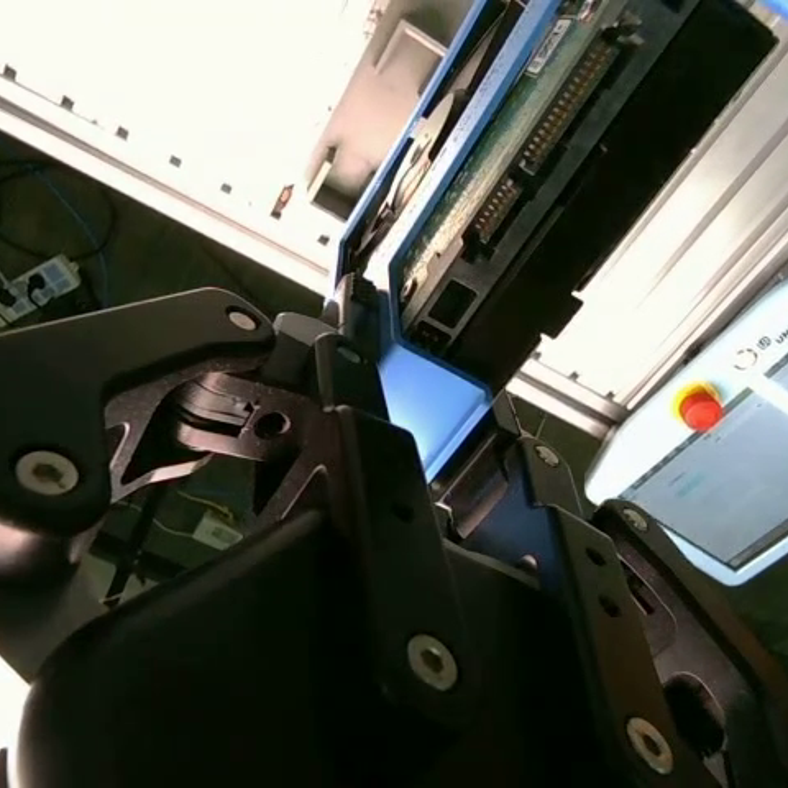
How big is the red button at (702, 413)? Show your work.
True size ≈ 3.2 cm
Edge pixels: (692, 393), (710, 429)
Size in the image = √((710 - 692)² + (429 - 393)²) = 40 px
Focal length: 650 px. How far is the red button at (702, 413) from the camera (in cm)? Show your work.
Distance = focal length × true size / size in the image = 650 × 3.2 / 40 = 52.0 cm
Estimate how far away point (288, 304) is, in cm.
140.9
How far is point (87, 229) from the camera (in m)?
1.33
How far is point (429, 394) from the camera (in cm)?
13.2
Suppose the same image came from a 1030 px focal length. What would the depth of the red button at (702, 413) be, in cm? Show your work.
Distance = focal length × true size / size in the image = 1030 × 3.2 / 40 = 82.4 cm
